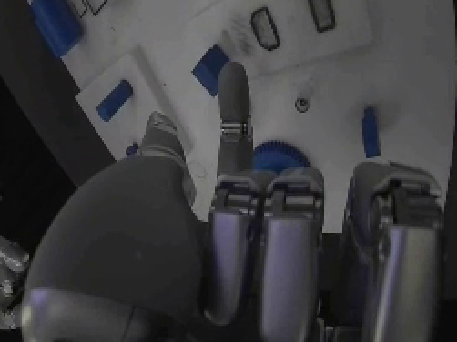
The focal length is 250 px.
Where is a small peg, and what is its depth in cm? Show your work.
Pixel: (208, 68)
Edges: (203, 86), (216, 47)
Apparent span = sqrt((216 - 203)^2 + (86 - 47)^2) = 41 px
Physical span: about 2.6 cm
Distance = focal length * physical span / apparent span = 250 * 2.6 / 41 = 15.9 cm
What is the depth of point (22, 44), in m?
0.365
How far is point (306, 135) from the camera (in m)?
0.188
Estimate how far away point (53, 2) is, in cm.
22.1
